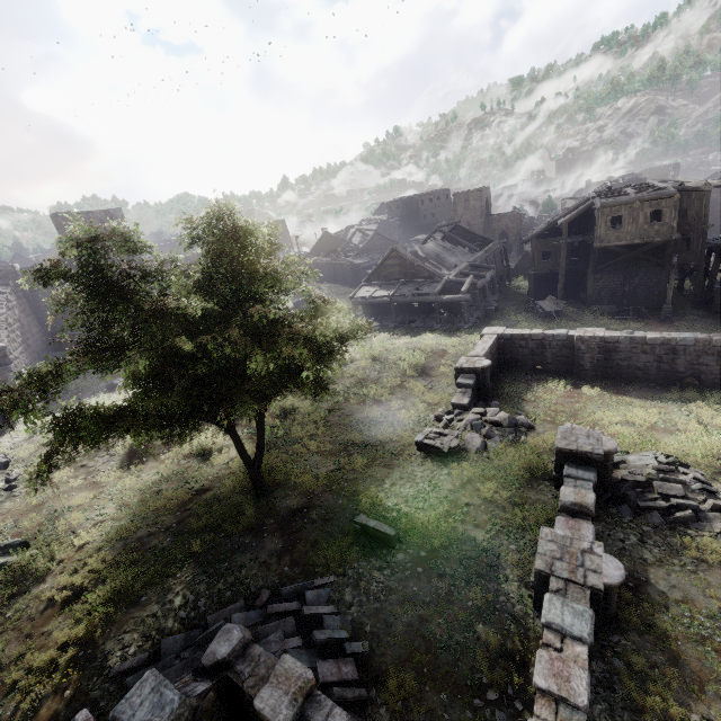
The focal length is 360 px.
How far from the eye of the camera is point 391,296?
31.7 meters

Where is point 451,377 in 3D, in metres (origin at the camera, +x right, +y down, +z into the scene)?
(5.39, 1.04, 21.44)

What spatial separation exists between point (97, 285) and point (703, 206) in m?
37.3

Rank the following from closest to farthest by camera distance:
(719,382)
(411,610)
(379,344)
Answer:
(411,610)
(719,382)
(379,344)

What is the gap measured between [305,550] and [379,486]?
343 cm

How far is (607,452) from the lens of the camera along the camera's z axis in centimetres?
1105

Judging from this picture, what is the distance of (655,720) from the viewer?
6.34m

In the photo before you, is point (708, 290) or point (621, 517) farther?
point (708, 290)

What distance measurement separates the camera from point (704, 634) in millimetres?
7496

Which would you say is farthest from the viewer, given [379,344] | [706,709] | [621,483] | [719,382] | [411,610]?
[379,344]

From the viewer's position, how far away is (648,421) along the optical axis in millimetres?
15133

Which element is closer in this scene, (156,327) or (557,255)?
(156,327)

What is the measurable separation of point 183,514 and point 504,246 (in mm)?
41771

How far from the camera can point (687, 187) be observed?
1038 inches

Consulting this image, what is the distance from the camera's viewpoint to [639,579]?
8.97 m

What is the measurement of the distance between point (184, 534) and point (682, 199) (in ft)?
123

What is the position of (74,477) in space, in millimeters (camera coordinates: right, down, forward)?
(-12044, 4917, 15203)

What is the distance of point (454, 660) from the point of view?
7719 mm

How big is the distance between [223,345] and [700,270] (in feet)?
118

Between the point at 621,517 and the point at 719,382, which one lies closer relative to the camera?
the point at 621,517

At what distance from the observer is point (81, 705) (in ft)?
24.6

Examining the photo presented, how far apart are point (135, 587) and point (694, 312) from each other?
37.4 meters

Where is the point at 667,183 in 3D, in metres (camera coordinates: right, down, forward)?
(25.61, -14.80, 30.08)
